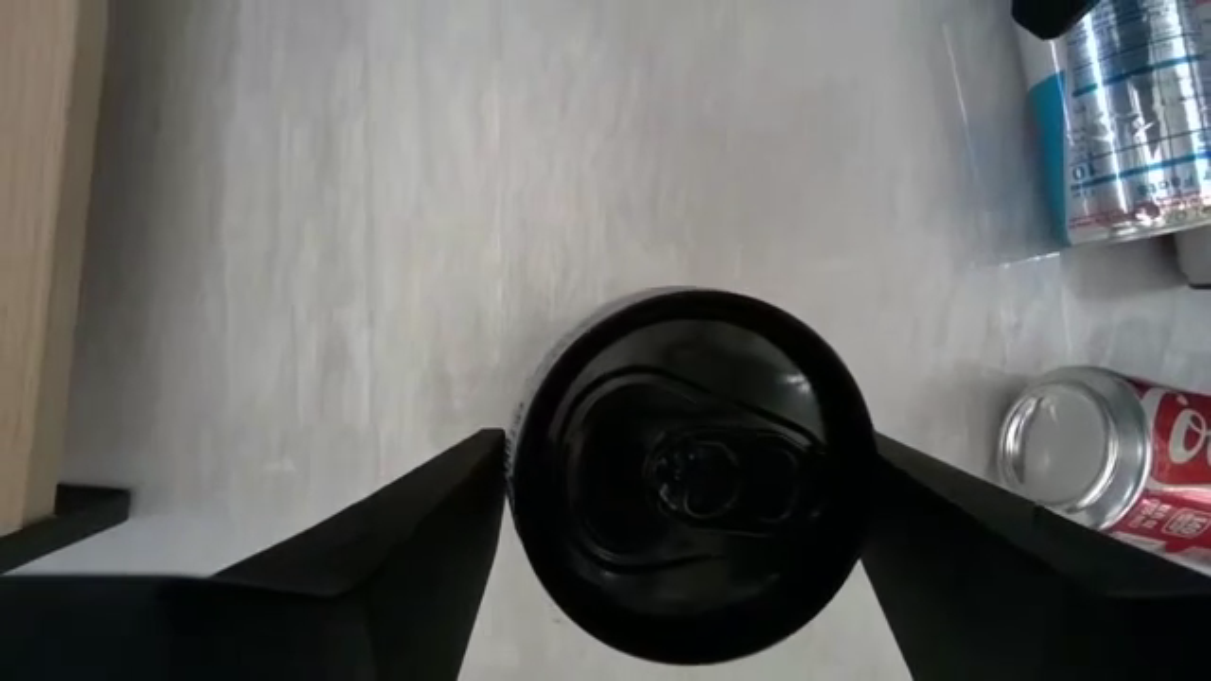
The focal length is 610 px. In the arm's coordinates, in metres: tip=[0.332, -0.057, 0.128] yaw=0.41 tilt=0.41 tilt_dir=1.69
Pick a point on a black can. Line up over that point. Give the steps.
Black can: pixel (685, 471)
Spot straight below the gripper: (667, 454)
Error right in the picture ~ -0.002 m
Error up in the picture ~ 0.001 m
Picture right, in the arm's axes = (cos(yaw), sin(yaw)) = (cos(0.41), sin(0.41)) = (0.917, 0.399)
Picture up, in the arm's axes = (-sin(yaw), cos(yaw)) = (-0.399, 0.917)
Move = error right * picture right + error up * picture up = -0.002 * (0.917, 0.399) + 0.001 * (-0.399, 0.917) = (-0.002, 0.000) m
Goal = tip + move = (0.332, -0.057) + (-0.002, 0.000) = (0.330, -0.057) m
Length of the move = sqrt((-0.002)**2 + 0.000**2) = 0.002 m
Lined up to begin with (within 0.02 m)? 0.002 < 0.02, so yes
